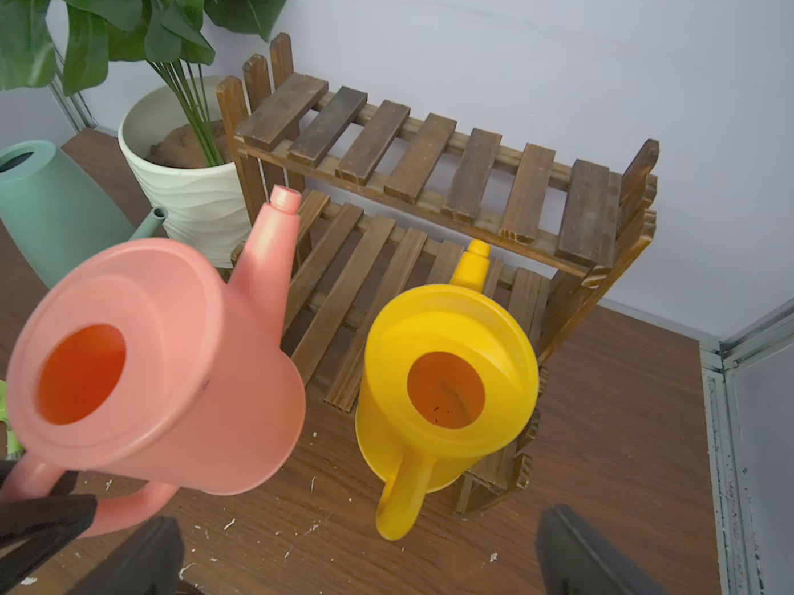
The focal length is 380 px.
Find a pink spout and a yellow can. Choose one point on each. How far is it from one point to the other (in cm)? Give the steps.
Pink spout: at (262, 273), depth: about 20.3 cm
Yellow can: at (444, 363), depth: about 21.9 cm
Gap across the image: about 11.1 cm
Depth gap = 21.9 - 20.3 = 1.6 cm
Distance = sqrt(gap across the image^2 + depth gap^2) = sqrt(11.1^2 + 1.6^2) = 11.2 cm
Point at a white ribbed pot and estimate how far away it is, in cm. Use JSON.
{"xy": [201, 199], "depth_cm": 47.1}
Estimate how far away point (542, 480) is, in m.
0.433
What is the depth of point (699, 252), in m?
0.486
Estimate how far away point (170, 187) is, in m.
0.458
